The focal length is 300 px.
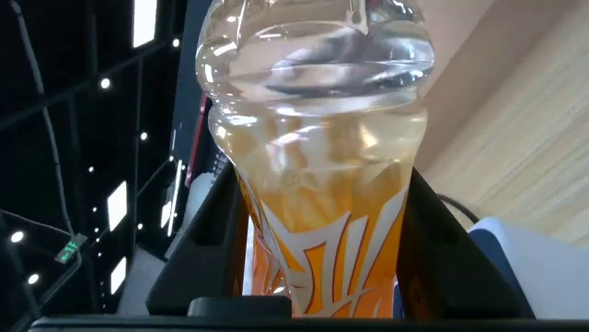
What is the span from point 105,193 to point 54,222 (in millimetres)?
546

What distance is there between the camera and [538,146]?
0.751 ft

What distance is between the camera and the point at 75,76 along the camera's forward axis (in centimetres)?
248.6

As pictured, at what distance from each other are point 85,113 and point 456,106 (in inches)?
123.27

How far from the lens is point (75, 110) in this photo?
258.7 centimetres

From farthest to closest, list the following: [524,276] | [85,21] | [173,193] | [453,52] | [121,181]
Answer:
[173,193], [121,181], [85,21], [453,52], [524,276]

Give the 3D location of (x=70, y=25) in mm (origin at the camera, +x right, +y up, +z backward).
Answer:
(-1693, 1085, -2299)

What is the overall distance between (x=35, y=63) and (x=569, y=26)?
2.92 m

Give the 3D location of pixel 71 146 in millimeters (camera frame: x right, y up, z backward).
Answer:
(-1965, 180, -2682)

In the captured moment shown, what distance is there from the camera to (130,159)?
342.6 cm

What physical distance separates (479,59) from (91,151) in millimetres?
3341

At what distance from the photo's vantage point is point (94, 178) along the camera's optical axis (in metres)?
3.05

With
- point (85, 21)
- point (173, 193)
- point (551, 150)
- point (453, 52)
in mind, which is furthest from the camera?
point (173, 193)

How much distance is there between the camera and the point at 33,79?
7.239ft

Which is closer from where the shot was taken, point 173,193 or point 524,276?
point 524,276

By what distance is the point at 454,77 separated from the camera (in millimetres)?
392

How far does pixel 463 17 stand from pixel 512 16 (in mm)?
56

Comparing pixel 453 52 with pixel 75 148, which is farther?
pixel 75 148

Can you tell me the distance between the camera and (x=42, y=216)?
8.762ft

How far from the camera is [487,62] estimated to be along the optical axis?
0.33 metres

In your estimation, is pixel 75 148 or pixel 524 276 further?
pixel 75 148

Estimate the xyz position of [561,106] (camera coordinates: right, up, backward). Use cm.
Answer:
(20.3, 4.5, -22.1)

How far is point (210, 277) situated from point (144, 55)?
11.593 feet
